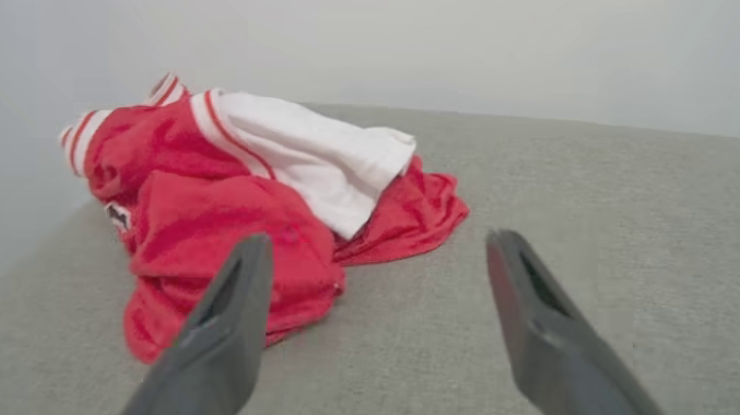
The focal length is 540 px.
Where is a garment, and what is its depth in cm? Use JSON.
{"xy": [258, 203], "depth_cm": 26.8}
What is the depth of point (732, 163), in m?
0.410
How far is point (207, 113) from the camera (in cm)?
29.8
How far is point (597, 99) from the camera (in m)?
0.632
